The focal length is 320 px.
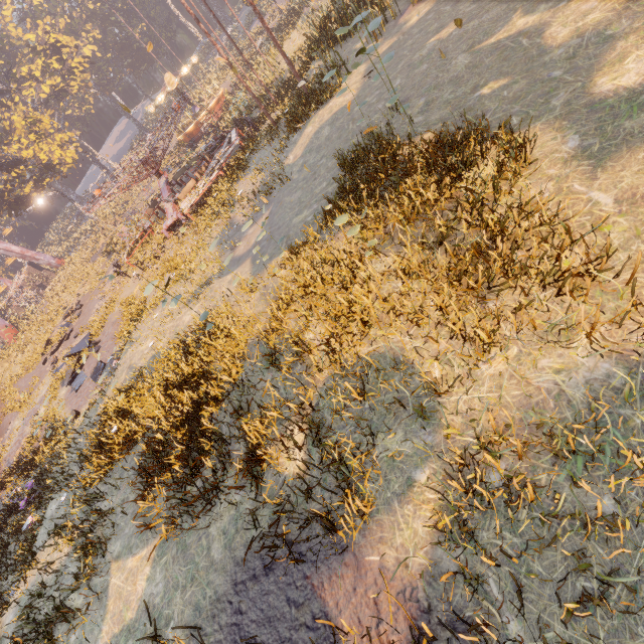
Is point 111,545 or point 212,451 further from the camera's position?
point 111,545

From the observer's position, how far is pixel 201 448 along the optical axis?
6.07 metres

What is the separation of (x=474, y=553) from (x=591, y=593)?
89 centimetres

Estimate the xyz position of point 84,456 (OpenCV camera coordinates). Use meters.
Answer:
(-6.43, 3.63, 8.70)

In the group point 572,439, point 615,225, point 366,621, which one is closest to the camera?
point 572,439

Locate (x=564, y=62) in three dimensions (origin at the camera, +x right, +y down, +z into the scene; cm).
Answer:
(446, -477, 593)

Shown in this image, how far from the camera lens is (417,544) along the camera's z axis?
141 inches

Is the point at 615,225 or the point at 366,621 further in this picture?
the point at 615,225

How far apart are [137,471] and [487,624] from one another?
7345mm

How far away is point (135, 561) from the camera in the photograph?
5.89m

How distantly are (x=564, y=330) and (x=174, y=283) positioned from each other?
1399cm

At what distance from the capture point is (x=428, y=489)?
3.80 metres

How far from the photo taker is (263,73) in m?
28.1

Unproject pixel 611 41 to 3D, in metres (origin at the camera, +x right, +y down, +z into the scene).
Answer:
(4.94, -4.79, 5.50)

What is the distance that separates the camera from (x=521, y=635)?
9.11 ft

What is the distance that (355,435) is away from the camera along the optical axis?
15.4 feet

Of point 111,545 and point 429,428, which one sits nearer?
point 429,428

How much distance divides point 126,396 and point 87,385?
8623 mm

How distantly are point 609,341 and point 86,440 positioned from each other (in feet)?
38.7

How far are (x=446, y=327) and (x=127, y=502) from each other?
686 centimetres

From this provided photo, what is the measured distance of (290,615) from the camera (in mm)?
3947

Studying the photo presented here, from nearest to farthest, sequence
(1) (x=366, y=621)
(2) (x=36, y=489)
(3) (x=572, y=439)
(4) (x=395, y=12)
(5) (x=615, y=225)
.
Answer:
(3) (x=572, y=439) → (1) (x=366, y=621) → (5) (x=615, y=225) → (2) (x=36, y=489) → (4) (x=395, y=12)

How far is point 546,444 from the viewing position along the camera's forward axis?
3.35 meters
